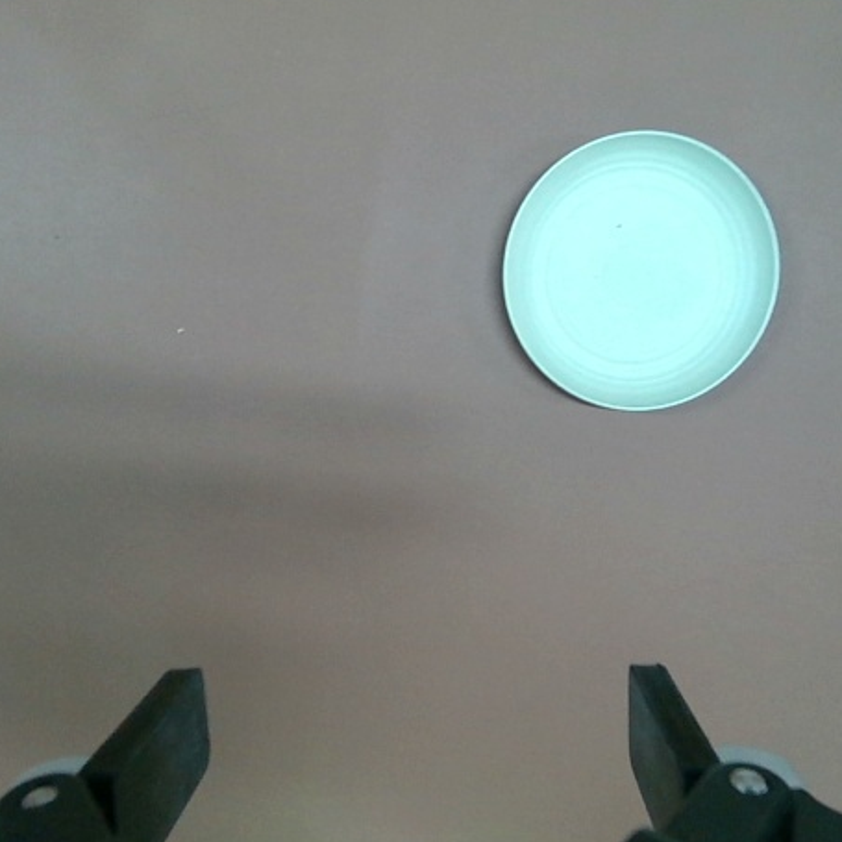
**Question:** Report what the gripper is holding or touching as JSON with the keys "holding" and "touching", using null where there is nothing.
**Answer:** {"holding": null, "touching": null}

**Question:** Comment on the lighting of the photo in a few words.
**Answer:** Uneven, with soft shadows and an overexposed patch

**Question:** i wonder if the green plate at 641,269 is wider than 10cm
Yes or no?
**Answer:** Yes.

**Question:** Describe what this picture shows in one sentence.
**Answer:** A pale mint-green round plate sits on a plain greyish-brown surface, with two dark gripper fingers visible at the bottom edge.

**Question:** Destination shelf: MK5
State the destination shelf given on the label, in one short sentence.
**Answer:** The destination shelf is MK5.

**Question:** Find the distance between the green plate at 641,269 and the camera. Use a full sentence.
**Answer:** The green plate at 641,269 is at a depth of 59.8cm.

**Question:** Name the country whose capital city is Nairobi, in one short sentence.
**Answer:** Nairobi is the capital of Kenya.

